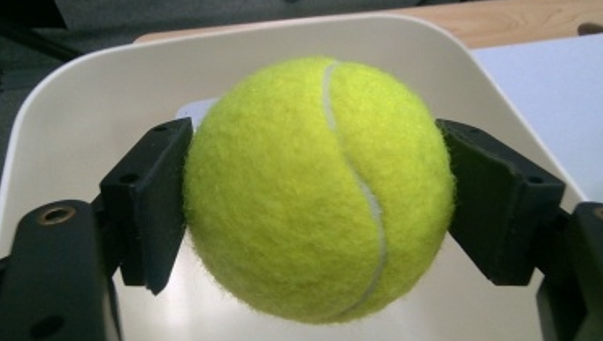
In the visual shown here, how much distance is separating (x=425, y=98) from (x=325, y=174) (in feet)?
0.404

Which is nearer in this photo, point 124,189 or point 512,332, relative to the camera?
point 124,189

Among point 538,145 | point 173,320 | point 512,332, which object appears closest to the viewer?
point 538,145

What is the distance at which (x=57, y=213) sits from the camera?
72mm

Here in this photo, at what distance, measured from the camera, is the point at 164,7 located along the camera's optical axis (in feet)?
4.529

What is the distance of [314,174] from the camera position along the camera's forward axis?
7.5cm

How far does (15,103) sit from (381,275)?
4.834 feet

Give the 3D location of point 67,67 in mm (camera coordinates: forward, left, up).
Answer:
(133, 91, 40)

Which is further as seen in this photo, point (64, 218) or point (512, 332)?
point (512, 332)

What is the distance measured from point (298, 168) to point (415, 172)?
0.088ft

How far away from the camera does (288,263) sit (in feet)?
0.257

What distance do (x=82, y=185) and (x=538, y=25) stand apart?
0.524m

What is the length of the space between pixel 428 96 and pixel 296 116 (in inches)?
4.74

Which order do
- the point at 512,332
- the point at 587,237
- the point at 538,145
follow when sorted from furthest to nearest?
the point at 512,332
the point at 538,145
the point at 587,237

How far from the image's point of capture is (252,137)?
80mm

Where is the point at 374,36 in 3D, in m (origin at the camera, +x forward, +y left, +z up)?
(0.169, -0.035, 0.064)

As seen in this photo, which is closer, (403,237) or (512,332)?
(403,237)

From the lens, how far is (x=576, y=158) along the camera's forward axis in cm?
31.5

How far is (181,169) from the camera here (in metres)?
0.095

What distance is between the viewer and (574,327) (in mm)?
69

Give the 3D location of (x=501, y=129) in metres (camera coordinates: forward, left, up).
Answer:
(0.144, -0.080, 0.017)

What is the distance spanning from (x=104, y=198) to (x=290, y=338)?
0.600ft

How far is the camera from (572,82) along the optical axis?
364mm
